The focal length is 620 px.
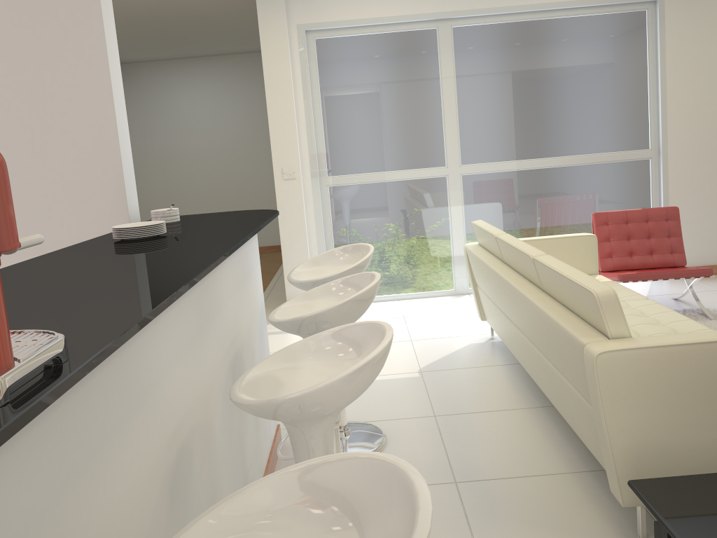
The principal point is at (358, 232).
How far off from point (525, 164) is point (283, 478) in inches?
211

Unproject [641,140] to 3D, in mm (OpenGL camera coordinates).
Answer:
(2730, 888, -5989)

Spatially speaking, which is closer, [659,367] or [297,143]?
[659,367]

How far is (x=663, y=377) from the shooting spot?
7.00 ft

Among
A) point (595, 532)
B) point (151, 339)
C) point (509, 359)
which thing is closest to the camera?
point (151, 339)

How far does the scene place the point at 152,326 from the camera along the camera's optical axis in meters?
1.50

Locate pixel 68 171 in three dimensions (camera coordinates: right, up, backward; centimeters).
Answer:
(-144, 30, -308)

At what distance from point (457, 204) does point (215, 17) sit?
3685mm

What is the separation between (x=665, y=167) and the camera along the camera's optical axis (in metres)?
5.96

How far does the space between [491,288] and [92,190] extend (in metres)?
2.39

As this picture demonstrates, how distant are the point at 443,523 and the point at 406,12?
459cm

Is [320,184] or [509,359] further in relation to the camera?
[320,184]

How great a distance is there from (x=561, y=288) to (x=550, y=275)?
0.12 meters

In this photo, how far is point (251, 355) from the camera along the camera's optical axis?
2720mm

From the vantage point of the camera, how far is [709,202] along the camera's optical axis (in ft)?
19.7

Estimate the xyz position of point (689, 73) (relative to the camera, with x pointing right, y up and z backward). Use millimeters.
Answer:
(3122, 1495, -5850)

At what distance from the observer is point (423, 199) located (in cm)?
604

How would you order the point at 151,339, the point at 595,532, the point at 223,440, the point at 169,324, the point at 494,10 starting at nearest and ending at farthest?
1. the point at 151,339
2. the point at 169,324
3. the point at 223,440
4. the point at 595,532
5. the point at 494,10

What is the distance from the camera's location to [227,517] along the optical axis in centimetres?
101

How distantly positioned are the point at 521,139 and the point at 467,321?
193cm

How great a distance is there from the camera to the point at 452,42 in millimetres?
5855

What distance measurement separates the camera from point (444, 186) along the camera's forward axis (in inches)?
237

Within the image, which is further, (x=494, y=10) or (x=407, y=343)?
(x=494, y=10)
